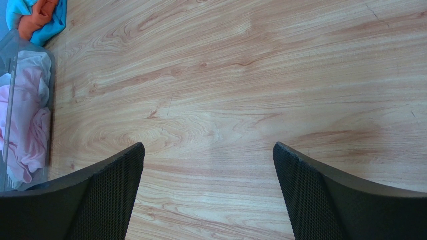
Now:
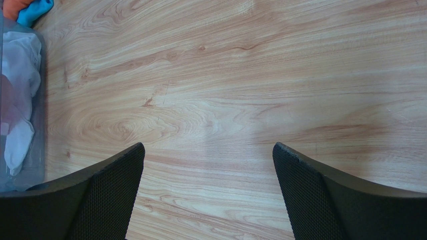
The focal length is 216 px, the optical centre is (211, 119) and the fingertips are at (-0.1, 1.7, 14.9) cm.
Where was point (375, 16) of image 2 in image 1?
[355, 36]
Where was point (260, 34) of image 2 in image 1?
[256, 52]
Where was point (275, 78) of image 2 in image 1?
[270, 90]
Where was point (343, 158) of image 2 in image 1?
[333, 161]
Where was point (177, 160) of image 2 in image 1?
[179, 168]
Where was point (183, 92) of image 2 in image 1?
[186, 104]
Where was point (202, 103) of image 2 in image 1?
[203, 114]
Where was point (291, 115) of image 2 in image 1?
[285, 123]
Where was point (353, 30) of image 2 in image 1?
[337, 48]
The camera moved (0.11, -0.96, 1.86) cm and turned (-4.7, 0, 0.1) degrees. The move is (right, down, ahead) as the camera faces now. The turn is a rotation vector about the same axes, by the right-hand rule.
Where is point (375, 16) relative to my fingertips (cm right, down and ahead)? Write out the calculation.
Same point in image 1: (355, 36)
Lens distortion: small
Without the rotation = (355, 36) rotated by (4.7, 0, -0.1) degrees = (360, 15)
Disparity in x = 360 − 375 = -15 px
Pixels from centre = 360 − 211 = 149 px
Depth = (focal length × move right − pixels from centre × move ahead) ÷ disparity = (216 × 0.11 − 149 × 1.86) ÷ (-15) = (23.76 − 277.14) ÷ (-15) = -253.38 ÷ (-15) = 16.9 cm
Right of the camera ≈ 13.1 cm
Down from the camera ≈ -8.2 cm
Offset = (right, down, depth) − fingertips = (13.1, -8.2, 16.9) − (-0.1, 1.7, 14.9) = (13.2, -9.9, 2.0) cm
Between the fingers? no
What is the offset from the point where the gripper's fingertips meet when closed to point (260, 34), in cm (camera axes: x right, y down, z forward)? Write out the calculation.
Same point in image 1: (256, 52)
Lens distortion: small
Without the rotation = (256, 52) rotated by (4.7, 0, -0.1) degrees = (257, 32)
Disparity in x = 257 − 260 = -3 px, too small to triangulate
Depth ≈ 21.4 cm
Right of the camera = (x − centre x) × depth ÷ focal length = (260 − 211) × 21.4 ÷ 216 = 4.9 cm
Down from the camera = (y − centre y) × depth ÷ focal length = (34 − 119) × 21.4 ÷ 216 = -8.4 cm
Offset = (right, down, depth) − fingertips = (4.9, -8.4, 21.4) − (-0.1, 1.7, 14.9) = (5.0, -10.1, 6.5) cm
Between the fingers? no
